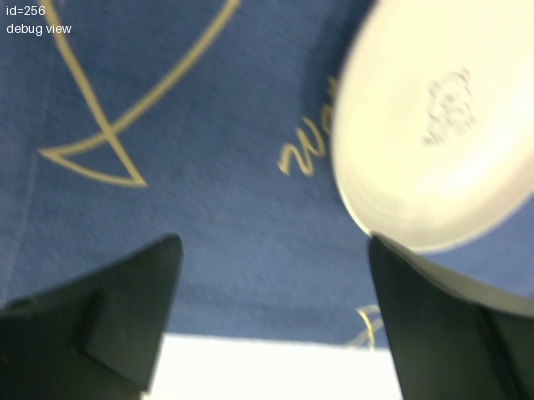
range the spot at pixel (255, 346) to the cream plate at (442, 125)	8.6 inches.
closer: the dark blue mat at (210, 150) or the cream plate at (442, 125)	The dark blue mat.
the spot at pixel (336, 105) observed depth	6.7 inches.
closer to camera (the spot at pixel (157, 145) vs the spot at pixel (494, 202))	The spot at pixel (157, 145).
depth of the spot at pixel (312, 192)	8.3 inches.
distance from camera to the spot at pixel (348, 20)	6.5 inches.
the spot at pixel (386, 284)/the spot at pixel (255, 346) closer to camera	The spot at pixel (386, 284).
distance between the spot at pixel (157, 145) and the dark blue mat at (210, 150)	1.1 inches.
